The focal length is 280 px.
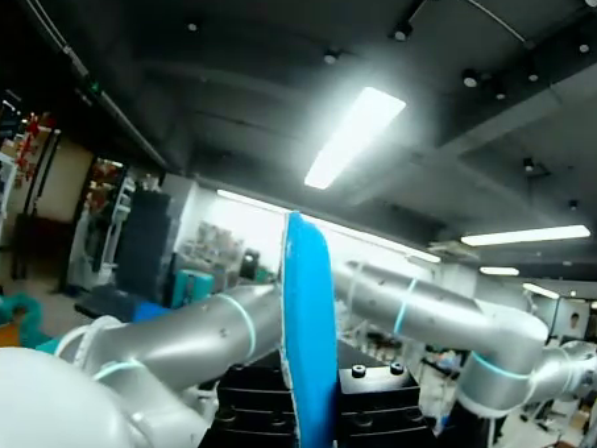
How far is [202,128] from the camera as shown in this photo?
5.01 metres

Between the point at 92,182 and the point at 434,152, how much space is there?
4674 millimetres

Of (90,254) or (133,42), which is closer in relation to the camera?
(133,42)

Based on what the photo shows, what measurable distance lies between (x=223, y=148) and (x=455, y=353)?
557.3 centimetres

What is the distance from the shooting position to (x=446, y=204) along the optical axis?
4979 mm

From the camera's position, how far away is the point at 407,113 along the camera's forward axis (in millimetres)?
2848

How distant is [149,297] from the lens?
1.59m

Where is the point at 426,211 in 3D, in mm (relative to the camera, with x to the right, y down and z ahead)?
(2808, -310, 5702)

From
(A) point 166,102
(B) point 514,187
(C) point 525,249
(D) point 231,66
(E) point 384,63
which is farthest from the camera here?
(C) point 525,249

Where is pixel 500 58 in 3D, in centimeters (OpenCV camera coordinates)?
(161.4, -143.7, 155.1)

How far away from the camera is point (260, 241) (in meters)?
6.51

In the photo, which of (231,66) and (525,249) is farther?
(525,249)

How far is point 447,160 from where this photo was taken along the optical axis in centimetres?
298.9

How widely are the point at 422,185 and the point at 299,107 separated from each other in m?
2.56

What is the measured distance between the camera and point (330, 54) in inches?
90.59

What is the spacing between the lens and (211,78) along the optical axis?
276.4 centimetres

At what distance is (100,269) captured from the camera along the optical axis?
3.11 metres

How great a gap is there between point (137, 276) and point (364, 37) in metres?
2.59

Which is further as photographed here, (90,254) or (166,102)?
(166,102)

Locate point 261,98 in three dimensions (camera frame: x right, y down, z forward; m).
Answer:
(-0.537, -1.761, 3.596)

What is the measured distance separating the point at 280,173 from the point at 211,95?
2690mm

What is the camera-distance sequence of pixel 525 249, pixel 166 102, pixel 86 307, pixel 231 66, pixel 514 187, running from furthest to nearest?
pixel 525 249 → pixel 166 102 → pixel 514 187 → pixel 231 66 → pixel 86 307

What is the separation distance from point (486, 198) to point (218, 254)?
19.134ft
